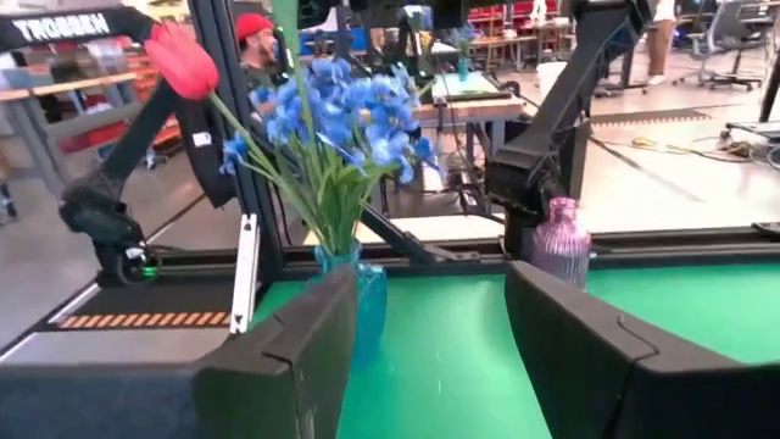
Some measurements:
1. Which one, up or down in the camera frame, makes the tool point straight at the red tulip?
Up
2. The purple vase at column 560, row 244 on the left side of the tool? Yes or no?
No
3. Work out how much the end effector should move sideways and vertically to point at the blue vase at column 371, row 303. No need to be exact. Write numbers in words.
Left three centimetres; down sixteen centimetres
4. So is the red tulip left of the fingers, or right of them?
Left
